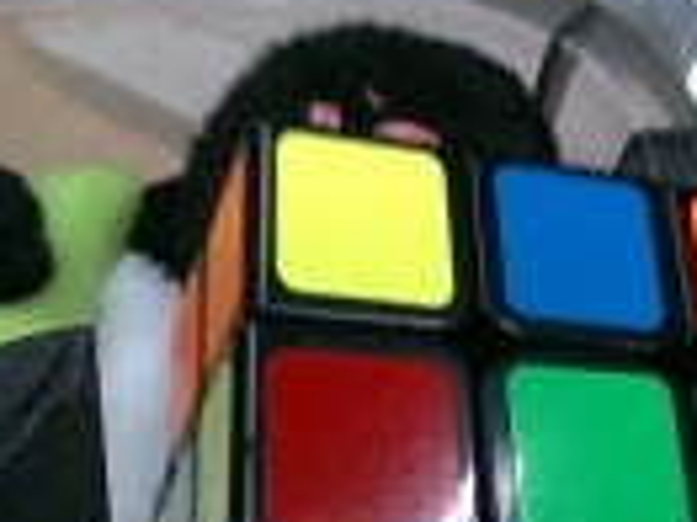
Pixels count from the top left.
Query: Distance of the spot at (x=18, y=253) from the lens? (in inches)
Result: It's roughly 6.0 in from the lens.
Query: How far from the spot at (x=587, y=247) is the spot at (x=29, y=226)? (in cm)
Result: I'd say 7.4 cm.
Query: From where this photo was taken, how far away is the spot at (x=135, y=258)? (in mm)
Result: Roughly 163 mm.
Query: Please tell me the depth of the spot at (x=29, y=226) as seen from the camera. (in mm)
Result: 154 mm from the camera.
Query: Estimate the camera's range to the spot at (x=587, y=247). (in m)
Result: It's about 0.123 m away.
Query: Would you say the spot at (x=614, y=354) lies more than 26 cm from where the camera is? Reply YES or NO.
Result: NO
